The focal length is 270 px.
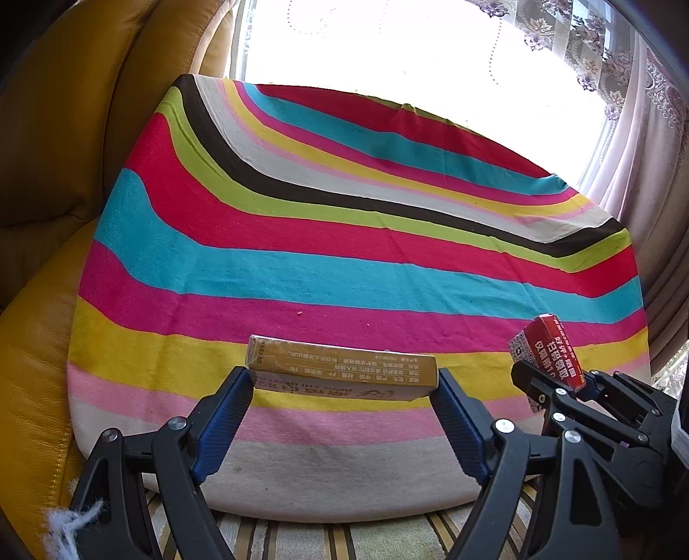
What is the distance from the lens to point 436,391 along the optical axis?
0.330 feet

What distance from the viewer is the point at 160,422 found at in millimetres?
122

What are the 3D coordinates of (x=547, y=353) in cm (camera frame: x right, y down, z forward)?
(13.0, 3.5, 12.6)

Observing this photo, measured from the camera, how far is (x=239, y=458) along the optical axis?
0.402ft

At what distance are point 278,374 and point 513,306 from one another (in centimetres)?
27.7

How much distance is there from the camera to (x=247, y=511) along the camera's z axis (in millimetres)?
103

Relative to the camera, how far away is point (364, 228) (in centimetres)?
30.4

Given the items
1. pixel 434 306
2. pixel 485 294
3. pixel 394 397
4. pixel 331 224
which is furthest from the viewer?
pixel 331 224

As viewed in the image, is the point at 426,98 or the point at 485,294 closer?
the point at 485,294

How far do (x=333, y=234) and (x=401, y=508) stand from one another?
259mm

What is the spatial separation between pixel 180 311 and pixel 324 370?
0.479 ft

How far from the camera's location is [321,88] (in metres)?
0.418

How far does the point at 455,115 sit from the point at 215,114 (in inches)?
20.28

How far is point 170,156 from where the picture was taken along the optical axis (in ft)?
0.644

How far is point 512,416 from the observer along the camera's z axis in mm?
165

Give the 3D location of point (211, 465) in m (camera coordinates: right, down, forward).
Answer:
(-0.039, 0.051, 0.062)

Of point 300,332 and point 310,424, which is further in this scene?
point 300,332

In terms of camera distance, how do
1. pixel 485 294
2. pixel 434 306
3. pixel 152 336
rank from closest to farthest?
pixel 152 336 → pixel 434 306 → pixel 485 294

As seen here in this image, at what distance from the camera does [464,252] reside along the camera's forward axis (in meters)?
0.315

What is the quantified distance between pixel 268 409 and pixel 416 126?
57.0 cm

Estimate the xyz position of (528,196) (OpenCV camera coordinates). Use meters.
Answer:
(0.478, -0.256, 0.513)

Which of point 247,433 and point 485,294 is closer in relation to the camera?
point 247,433

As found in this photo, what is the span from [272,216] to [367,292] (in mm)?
147
